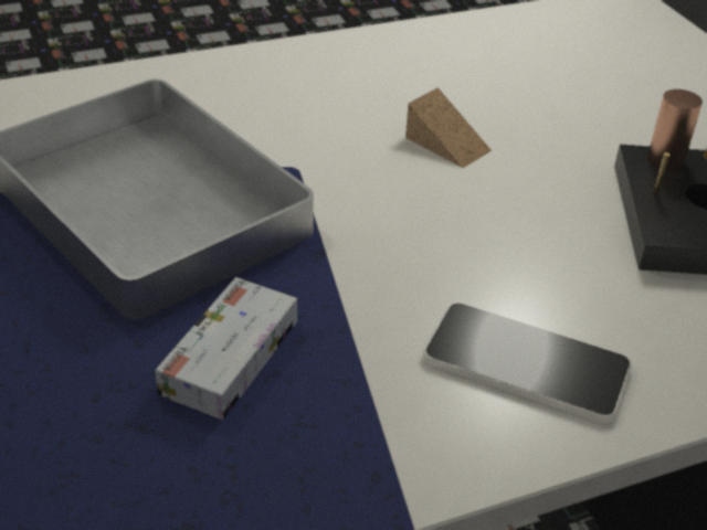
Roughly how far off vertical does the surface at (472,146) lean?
62°.
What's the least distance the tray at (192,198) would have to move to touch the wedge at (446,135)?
17.5 centimetres.
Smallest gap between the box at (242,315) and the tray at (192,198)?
3.0 centimetres.
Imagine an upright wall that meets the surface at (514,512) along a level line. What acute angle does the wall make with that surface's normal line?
90°.
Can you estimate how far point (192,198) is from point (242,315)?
19.8 centimetres.
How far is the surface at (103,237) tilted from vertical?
90°.
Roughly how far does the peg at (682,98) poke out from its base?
6.9 centimetres.
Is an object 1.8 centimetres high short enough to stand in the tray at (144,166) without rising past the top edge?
Yes.
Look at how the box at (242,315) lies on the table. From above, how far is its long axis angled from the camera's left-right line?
65°.
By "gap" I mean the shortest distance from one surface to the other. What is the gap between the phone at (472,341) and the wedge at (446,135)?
21.3 centimetres.
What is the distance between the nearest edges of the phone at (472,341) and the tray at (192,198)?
15.2 centimetres.
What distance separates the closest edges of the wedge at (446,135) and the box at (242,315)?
28.3 centimetres.
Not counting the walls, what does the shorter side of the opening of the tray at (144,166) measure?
18.9 centimetres.
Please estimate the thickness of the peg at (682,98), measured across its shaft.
3.7 centimetres.
